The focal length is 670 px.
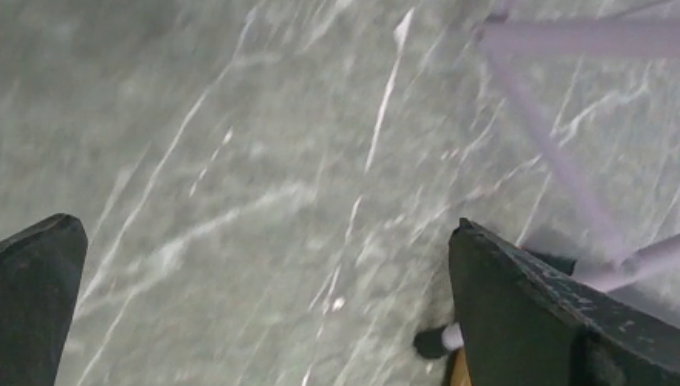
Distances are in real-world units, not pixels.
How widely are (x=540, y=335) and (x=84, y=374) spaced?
0.237 metres

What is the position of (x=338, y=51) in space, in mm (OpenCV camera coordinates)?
(-1, -76, 356)

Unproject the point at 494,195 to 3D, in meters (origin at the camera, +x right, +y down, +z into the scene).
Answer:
(0.110, 0.001, 0.490)

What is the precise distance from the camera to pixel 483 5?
44.4cm

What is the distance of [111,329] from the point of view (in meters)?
0.287

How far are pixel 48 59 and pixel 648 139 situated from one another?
0.598 meters

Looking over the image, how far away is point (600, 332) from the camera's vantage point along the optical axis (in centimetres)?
8.7

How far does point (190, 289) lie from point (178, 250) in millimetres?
21

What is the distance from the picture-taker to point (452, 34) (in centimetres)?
42.5

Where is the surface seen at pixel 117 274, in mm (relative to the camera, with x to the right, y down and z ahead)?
(-97, 35, 285)

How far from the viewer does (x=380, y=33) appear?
1.237ft

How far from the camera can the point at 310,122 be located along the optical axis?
35.1 centimetres

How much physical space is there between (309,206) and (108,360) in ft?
0.422

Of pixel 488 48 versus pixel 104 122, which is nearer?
pixel 104 122

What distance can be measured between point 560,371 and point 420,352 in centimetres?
36.6

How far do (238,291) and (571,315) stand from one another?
257 mm

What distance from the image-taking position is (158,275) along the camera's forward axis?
0.983ft

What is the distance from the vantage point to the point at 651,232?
0.722 meters

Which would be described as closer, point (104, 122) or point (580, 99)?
point (104, 122)

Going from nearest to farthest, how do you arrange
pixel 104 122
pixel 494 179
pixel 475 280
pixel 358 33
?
pixel 475 280, pixel 104 122, pixel 358 33, pixel 494 179

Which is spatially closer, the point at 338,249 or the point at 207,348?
the point at 207,348

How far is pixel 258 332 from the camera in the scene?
350 mm

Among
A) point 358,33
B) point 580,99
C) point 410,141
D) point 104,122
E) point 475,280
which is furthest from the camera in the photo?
point 580,99
